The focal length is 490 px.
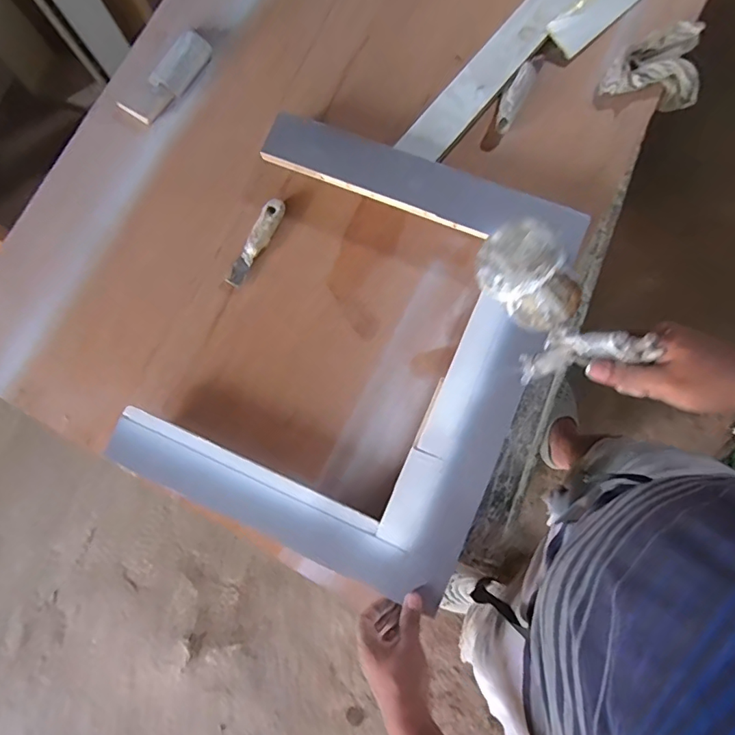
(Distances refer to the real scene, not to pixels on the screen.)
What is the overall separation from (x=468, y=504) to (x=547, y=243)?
1.166ft

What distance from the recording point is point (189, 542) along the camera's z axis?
1.36 m

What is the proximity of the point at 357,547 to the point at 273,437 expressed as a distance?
201 millimetres

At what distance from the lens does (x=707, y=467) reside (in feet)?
1.97

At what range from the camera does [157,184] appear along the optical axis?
2.553 feet

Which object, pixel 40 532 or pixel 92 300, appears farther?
pixel 40 532

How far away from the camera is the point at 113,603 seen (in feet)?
4.36

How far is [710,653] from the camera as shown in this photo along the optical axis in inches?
10.51

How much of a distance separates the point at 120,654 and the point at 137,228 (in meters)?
1.15

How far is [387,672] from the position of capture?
1.743 feet

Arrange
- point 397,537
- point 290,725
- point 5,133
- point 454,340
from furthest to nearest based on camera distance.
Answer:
point 5,133
point 290,725
point 454,340
point 397,537

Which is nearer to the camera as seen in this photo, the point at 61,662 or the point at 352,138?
the point at 352,138

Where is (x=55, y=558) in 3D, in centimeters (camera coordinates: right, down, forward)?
(-86.8, 53.1, 135.3)

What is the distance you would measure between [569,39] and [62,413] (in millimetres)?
977

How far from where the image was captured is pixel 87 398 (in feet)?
2.43

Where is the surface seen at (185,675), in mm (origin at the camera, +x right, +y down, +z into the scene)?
(-481, 816, 1294)

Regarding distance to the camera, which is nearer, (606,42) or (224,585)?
(606,42)

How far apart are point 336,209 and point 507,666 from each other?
2.114 ft

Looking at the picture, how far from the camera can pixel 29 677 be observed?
1.31 metres

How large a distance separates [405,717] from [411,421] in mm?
342

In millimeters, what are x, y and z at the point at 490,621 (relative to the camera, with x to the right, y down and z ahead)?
(152, 314, 610)

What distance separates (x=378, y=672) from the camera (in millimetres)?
536

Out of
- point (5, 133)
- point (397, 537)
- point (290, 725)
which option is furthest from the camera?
point (5, 133)
